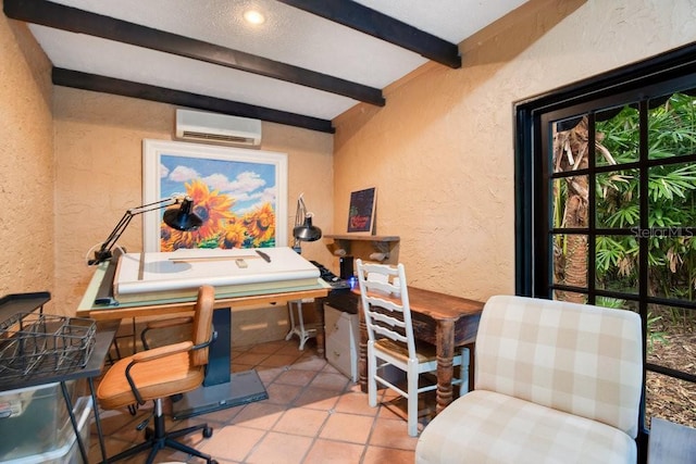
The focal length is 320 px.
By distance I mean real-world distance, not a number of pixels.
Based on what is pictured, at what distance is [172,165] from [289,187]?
1179 millimetres

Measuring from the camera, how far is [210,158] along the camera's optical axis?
3195 mm

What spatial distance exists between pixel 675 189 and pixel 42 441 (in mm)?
2844

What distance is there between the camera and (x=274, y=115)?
11.4 feet

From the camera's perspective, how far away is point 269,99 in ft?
10.5

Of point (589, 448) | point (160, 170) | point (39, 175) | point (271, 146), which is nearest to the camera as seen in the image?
point (589, 448)

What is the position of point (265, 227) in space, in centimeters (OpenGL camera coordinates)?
(-89, 5, -349)

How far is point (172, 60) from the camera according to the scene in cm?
247

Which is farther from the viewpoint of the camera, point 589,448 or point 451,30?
point 451,30

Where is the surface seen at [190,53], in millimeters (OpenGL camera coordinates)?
(-1048, 1189, -2152)

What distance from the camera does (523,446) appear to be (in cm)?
113

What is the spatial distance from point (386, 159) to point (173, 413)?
258 centimetres

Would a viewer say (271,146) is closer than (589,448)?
No

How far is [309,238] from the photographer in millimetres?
2744

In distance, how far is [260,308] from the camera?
11.7ft

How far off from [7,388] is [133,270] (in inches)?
40.9

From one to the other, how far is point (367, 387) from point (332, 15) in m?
2.46

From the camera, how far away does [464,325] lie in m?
1.93

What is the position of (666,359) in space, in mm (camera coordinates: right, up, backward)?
(1507, -603, -1529)

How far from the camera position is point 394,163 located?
2.93 meters

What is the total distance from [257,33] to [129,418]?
8.86 ft

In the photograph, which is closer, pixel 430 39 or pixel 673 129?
pixel 673 129

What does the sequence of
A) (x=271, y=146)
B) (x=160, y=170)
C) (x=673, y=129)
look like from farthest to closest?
(x=271, y=146), (x=160, y=170), (x=673, y=129)
